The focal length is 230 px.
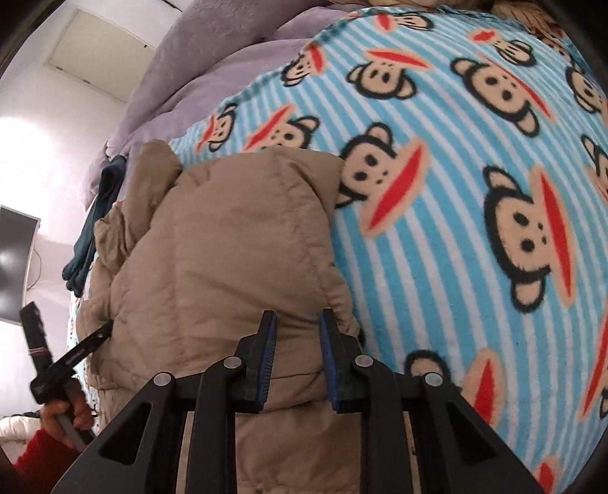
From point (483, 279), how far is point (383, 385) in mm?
78

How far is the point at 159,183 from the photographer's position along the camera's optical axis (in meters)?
0.216

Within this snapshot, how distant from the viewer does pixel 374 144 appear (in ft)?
0.490

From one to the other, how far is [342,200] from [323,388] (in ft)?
0.383

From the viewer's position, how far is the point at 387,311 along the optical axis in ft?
0.390

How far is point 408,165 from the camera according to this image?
13.0 centimetres

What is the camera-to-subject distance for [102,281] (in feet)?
0.857

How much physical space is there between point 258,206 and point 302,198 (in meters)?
0.026

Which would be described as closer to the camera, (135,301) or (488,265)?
(488,265)

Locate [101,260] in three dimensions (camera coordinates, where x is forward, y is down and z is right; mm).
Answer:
(267, 3, -308)

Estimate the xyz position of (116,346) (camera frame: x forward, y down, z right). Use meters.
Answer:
(0.175, 0.091, -0.189)

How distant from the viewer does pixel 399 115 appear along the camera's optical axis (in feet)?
0.454

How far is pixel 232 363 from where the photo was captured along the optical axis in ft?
0.244

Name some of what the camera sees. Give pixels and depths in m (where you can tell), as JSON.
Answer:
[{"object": "jacket", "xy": [228, 247], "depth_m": 0.127}, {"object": "blanket", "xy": [475, 190], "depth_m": 0.101}, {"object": "dark screen", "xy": [11, 266]}]

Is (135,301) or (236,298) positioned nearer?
(236,298)

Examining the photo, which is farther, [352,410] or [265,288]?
[265,288]

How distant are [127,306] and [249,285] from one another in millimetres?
153

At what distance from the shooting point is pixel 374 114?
15.2cm
